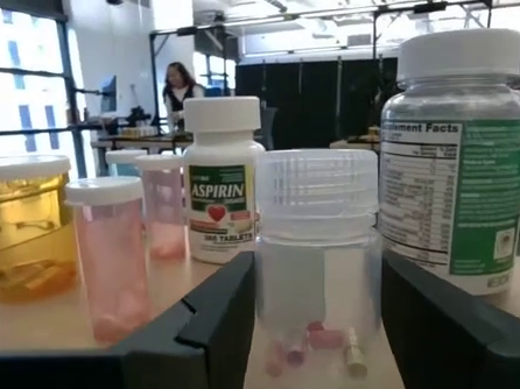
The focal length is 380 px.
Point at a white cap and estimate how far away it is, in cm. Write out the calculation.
Pixel: (469, 51)
Opposite edges: (458, 31), (460, 75)
Apparent span = sqrt((460 - 458)^2 + (75 - 31)^2) = 44 px
Real span: about 1.7 cm
Depth = focal length * real span / apparent span = 380 * 1.7 / 44 = 14.7 cm
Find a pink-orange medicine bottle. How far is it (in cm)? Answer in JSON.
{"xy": [103, 198], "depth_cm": 13.4}
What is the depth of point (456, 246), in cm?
15.3
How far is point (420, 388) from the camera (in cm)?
7.9
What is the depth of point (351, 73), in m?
3.754
